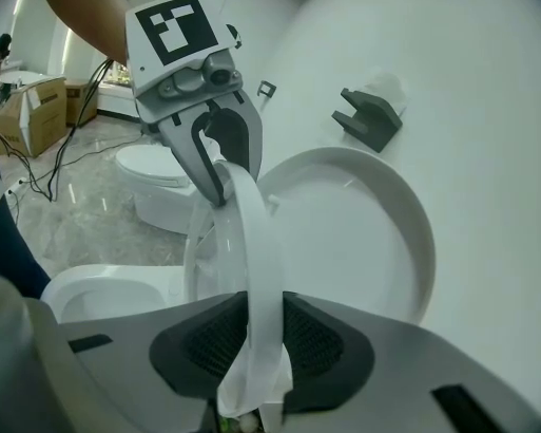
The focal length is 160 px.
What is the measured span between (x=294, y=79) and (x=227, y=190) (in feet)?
3.659

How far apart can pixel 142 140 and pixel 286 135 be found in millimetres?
1920

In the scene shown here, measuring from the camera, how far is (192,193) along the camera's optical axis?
79.9 cm

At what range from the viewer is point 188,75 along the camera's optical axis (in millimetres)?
100

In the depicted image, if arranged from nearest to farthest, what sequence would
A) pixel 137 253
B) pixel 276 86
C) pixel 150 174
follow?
pixel 150 174 < pixel 137 253 < pixel 276 86

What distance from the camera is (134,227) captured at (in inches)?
33.39

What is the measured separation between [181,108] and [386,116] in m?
0.413

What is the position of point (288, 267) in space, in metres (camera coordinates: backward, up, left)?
(-0.259, -0.085, -0.030)

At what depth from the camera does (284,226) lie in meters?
0.287

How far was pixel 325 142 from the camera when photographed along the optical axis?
0.529 m

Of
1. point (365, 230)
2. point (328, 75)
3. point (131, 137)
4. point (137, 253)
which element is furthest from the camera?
point (131, 137)

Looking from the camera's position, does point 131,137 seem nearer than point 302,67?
No

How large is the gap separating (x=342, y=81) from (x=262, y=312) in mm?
771

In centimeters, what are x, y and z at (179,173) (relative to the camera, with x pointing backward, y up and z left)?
(-76.1, 22.7, 48.4)

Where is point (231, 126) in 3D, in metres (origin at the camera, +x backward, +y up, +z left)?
(-0.164, 0.103, 0.044)

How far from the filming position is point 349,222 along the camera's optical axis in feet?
0.669

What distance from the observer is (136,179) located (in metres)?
0.657

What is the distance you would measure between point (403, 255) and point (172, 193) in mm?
932

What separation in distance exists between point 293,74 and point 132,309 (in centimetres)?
153.6

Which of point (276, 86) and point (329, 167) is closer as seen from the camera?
point (329, 167)

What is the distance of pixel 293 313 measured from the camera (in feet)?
0.279

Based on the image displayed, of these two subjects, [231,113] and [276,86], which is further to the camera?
[276,86]

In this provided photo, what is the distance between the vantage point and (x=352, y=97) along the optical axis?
33.7 centimetres
